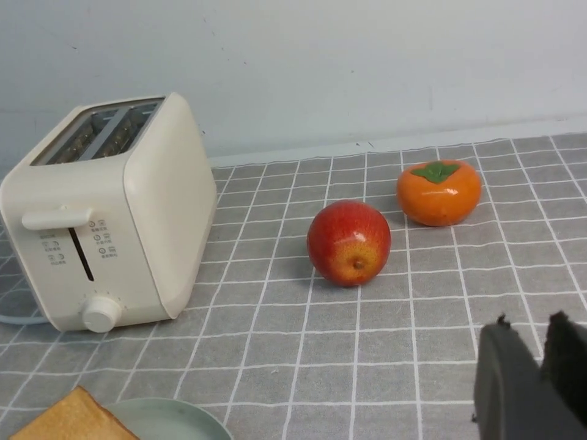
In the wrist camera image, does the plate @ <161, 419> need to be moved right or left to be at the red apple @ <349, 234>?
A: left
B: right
B

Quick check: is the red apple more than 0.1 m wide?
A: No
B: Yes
A

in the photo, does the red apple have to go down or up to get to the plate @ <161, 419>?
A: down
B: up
A

